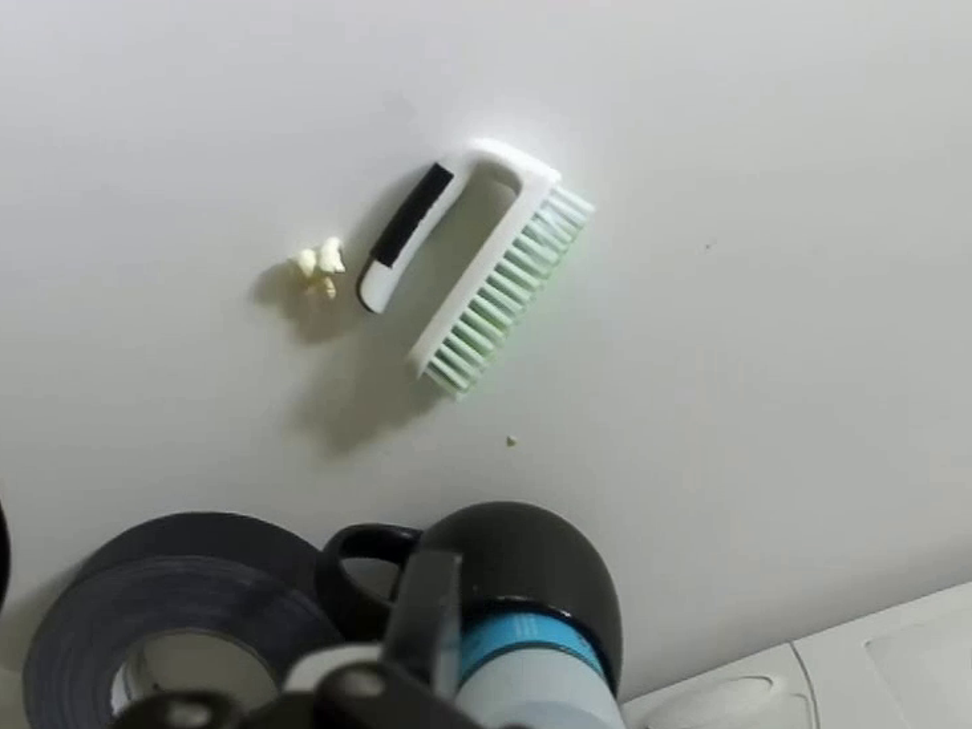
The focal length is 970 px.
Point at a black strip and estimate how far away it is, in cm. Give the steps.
Location: (434, 181)
Edges: (378, 261), (443, 167)
Size in the image = sqrt((443 - 378)^2 + (261 - 167)^2) = 114 px
Physical size: about 4.7 cm
Distance from the camera = focal length * physical size / size in the image = 970 * 4.7 / 114 = 40.0 cm
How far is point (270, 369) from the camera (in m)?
0.443
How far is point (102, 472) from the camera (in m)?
0.456
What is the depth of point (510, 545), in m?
0.413
